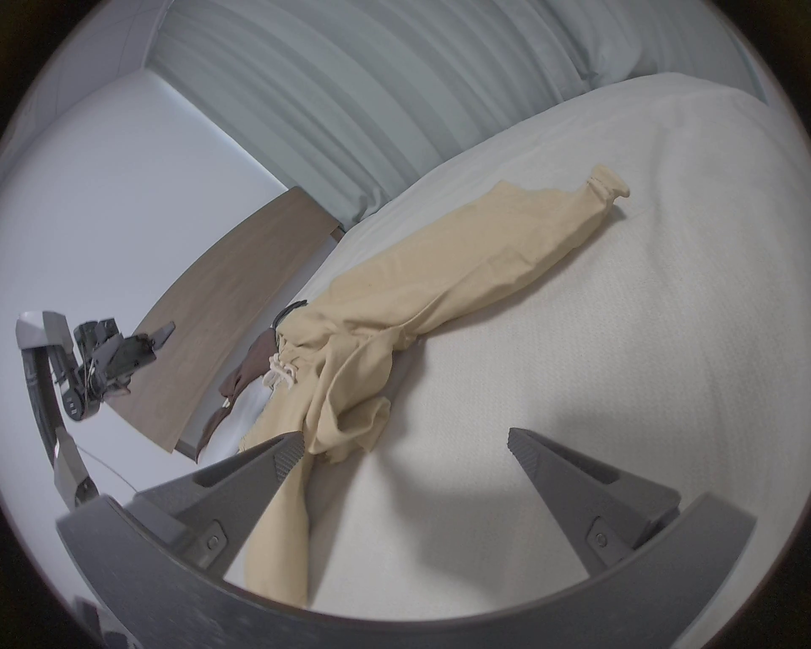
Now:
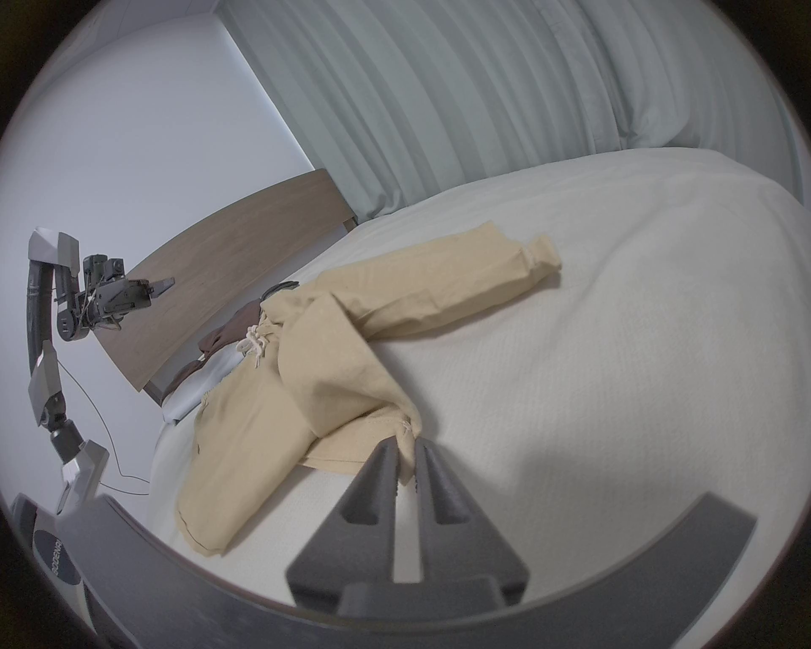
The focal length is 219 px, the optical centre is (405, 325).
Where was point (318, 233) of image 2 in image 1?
[309, 250]
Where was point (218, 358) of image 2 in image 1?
[245, 399]
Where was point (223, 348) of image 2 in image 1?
[247, 387]
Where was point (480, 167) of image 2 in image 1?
[454, 143]
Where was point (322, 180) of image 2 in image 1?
[298, 197]
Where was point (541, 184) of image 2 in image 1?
[530, 139]
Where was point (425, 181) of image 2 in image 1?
[402, 171]
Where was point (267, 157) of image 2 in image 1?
[238, 189]
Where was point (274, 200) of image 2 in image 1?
[257, 229]
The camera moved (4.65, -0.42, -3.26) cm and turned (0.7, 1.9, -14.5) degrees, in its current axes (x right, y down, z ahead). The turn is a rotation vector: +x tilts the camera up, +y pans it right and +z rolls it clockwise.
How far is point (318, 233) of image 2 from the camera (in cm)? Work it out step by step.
Same point in image 1: (309, 250)
Lens distortion: too large to triangulate
Depth by eye ≈ 116.3 cm
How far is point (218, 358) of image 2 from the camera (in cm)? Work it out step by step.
Same point in image 1: (245, 399)
Lens distortion: too large to triangulate
Depth by eye ≈ 37.8 cm
